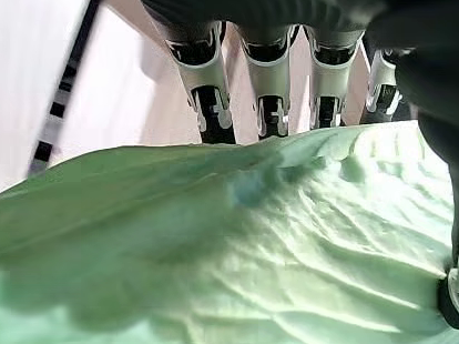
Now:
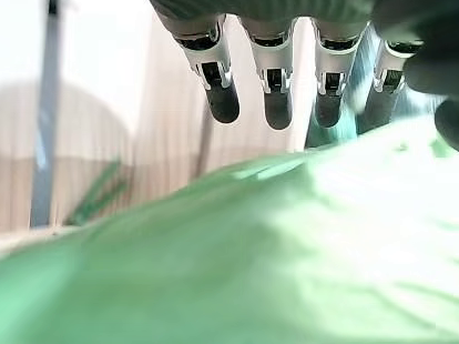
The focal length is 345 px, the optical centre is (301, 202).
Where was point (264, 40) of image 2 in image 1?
on the gripper
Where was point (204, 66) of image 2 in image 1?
on the gripper
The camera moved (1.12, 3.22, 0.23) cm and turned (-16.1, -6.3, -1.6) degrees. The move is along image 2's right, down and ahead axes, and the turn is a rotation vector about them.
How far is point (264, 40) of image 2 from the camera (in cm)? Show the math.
Same point in image 1: it moves with the camera, so can't triangulate
Depth by eye ≈ 13.3 cm
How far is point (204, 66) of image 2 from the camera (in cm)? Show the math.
Same point in image 1: it moves with the camera, so can't triangulate
Depth by eye ≈ 13.9 cm
